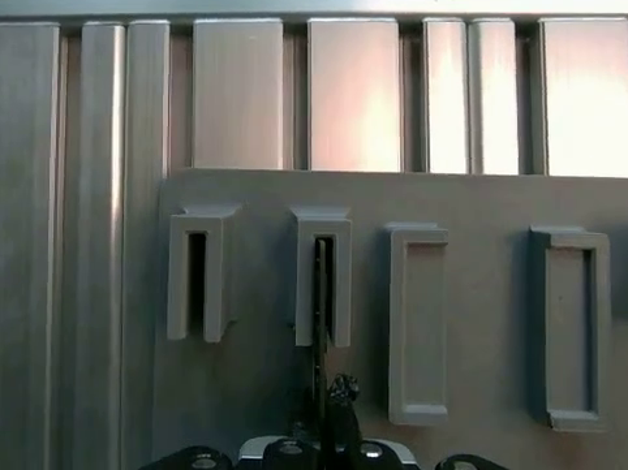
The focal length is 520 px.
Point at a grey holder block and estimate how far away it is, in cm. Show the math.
Position in the image: (418, 242)
Opposite edges: (416, 224), (416, 425)
Size in the image = 425 - 224 = 201 px
Actual size ~ 6.0 cm
Distance = focal length * actual size / size in the image = 520 * 6.0 / 201 = 15.5 cm
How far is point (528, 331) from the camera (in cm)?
16.5
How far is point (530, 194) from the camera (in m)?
0.167
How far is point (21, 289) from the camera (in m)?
0.174
